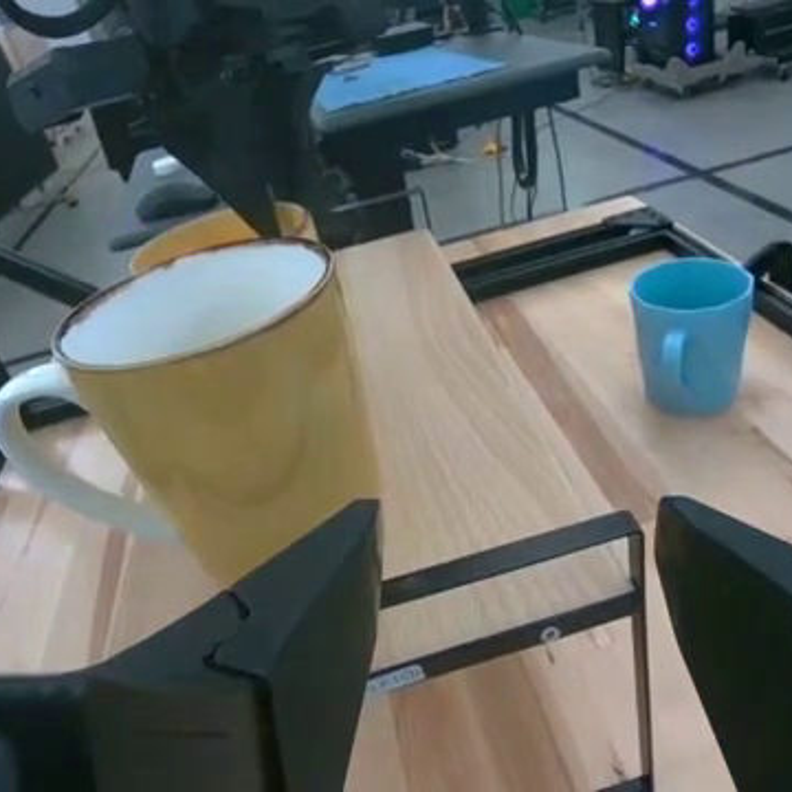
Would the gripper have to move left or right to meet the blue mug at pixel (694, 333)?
Right.
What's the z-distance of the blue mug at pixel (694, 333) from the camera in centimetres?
50.4 cm.
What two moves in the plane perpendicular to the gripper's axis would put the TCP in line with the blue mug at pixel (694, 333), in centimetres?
Right 16.0 cm; down 7.8 cm.
